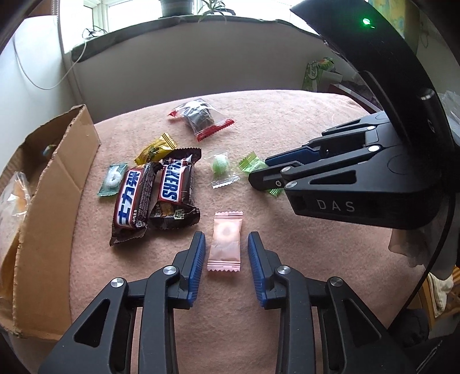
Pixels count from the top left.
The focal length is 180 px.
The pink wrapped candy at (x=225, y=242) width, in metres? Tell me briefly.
The pink wrapped candy at (x=225, y=242): about 0.020 m.
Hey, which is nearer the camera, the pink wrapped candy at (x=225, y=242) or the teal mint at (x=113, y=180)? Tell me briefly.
The nearer one is the pink wrapped candy.
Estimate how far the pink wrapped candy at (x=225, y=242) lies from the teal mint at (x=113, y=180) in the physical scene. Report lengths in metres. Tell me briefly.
~0.127 m
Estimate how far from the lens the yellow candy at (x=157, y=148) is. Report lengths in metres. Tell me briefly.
Estimated at 0.162 m.
